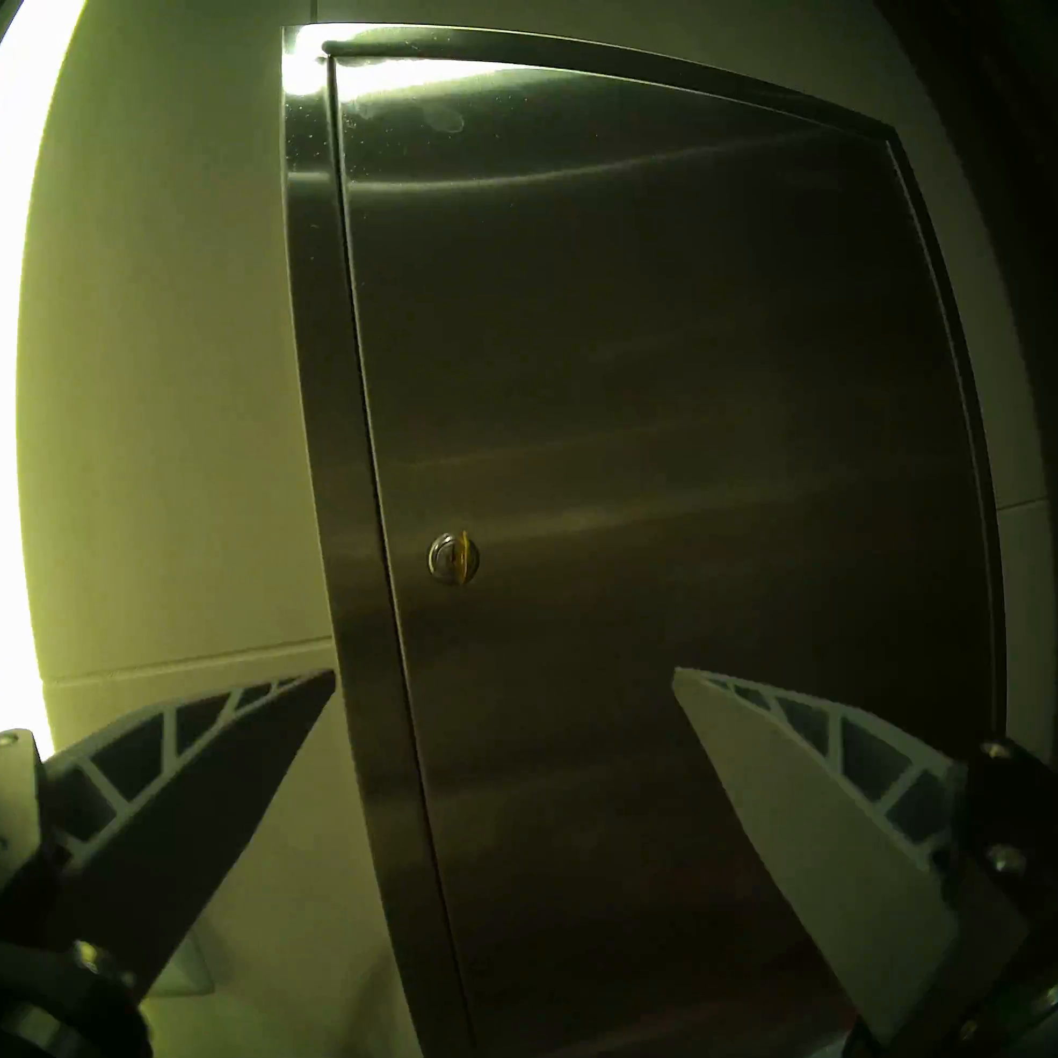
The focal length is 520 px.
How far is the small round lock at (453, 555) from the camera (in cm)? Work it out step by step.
True size ≈ 2.2 cm
Edges: (453, 533), (453, 585)
Size in the image = 585 − 533 = 52 px
Distance from the camera = focal length × true size ÷ size in the image = 520 × 2.2 ÷ 52 = 22.0 cm
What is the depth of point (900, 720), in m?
0.282
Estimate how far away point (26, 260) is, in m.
0.186
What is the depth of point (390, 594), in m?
0.214
